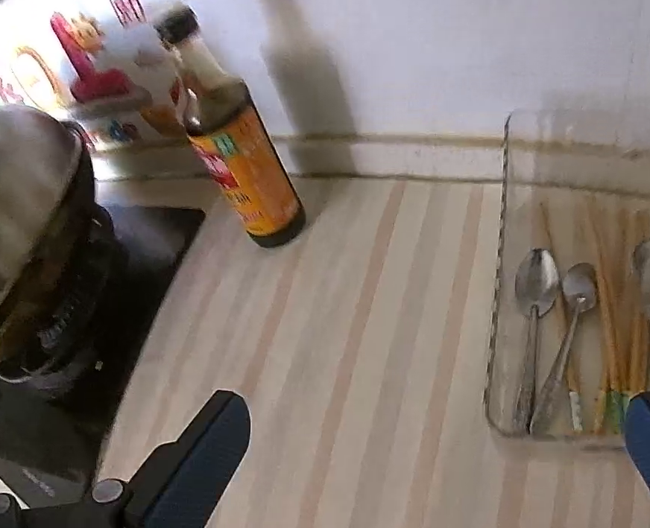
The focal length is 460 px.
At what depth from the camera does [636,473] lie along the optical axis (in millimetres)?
242

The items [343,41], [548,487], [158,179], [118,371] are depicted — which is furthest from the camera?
[158,179]

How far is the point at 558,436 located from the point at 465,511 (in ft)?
0.28

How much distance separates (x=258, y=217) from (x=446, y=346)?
202 mm

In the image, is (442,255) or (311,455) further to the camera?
(442,255)

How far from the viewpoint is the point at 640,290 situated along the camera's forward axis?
0.30 m

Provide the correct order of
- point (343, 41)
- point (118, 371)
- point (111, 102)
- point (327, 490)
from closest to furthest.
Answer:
point (327, 490)
point (343, 41)
point (118, 371)
point (111, 102)

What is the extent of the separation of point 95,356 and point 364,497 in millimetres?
316

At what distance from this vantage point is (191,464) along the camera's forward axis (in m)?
0.09

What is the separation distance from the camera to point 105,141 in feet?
1.96

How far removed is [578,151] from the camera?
1.189 feet

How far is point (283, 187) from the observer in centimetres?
41.4

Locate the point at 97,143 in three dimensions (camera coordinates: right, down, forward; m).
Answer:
(-0.345, -0.170, 0.606)

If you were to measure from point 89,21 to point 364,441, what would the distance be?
50.4 cm

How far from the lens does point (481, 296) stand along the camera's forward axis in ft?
1.18

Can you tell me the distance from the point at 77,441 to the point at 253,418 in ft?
0.68

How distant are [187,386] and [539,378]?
298 mm

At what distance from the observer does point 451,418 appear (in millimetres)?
312

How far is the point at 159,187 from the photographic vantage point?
0.58m

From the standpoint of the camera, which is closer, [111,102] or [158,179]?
[111,102]

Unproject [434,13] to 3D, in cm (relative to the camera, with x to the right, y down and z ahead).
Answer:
(7.5, -19.4, 31.0)

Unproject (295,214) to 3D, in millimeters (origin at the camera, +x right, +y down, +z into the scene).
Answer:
(-29, -48, 443)

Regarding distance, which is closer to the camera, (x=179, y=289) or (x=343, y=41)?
(x=343, y=41)
